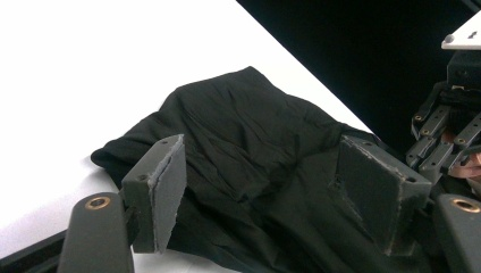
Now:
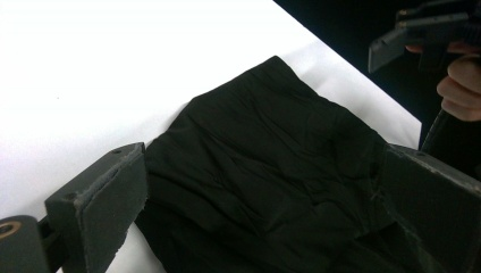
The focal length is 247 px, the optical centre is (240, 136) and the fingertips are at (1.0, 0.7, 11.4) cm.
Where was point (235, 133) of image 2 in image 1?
[214, 121]
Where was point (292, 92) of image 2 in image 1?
[265, 94]
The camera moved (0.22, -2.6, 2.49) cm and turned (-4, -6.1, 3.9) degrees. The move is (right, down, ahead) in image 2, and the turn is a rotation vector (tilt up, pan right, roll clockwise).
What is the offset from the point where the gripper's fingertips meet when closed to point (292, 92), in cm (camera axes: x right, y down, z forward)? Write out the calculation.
In image 1: (265, 94)
Lens distortion: small
Corrected for the turn = (265, 94) rotated by (4, 6.1, -3.9) degrees = (289, 73)
Parallax in y = 73 - 92 = -19 px
Pixels from centre = 73 - 136 = -63 px
Depth = (focal length * move down - pixels from centre * move ahead) / parallax = (247 * (-2.6) - (-63) * 2.49) / (-19) = (-642.2 - (-156.87)) / (-19) = -485.33 / (-19) = 25.5 cm
Right of the camera = (x - centre x) * depth / focal length = (292 - 240) * 25.5 / 247 = 5.4 cm
Down from the camera = (y - centre y) * depth / focal length = (92 - 136) * 25.5 / 247 = -4.5 cm
From the fingertips = (right, down, depth) - fingertips = (5.4, -4.5, 25.5) - (1.0, 0.7, 11.4) = (4.4, -5.2, 14.1) cm
Between the fingers? no
